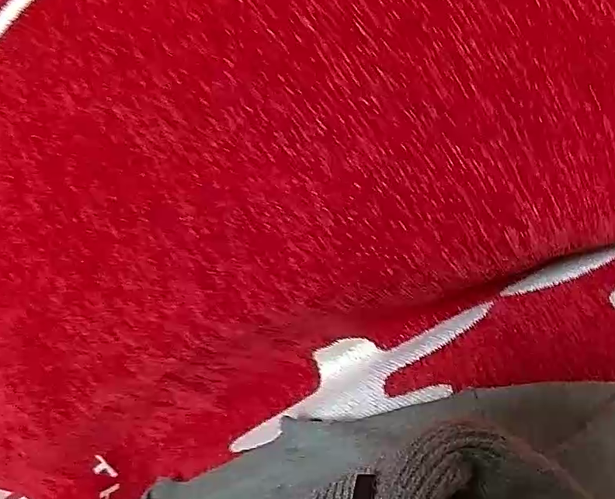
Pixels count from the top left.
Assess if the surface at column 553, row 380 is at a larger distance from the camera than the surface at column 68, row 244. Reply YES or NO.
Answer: NO.
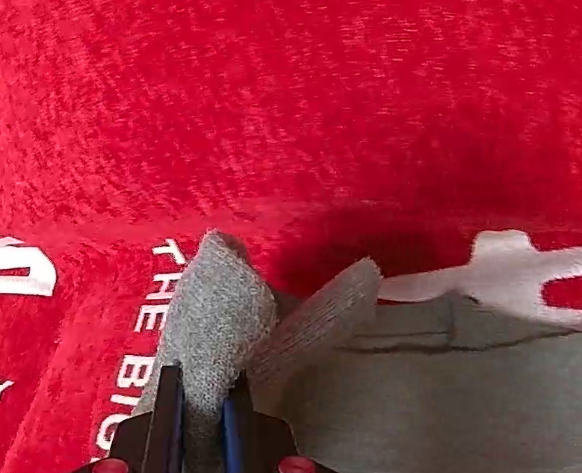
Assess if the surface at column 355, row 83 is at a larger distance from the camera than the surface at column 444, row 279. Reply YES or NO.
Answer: NO.
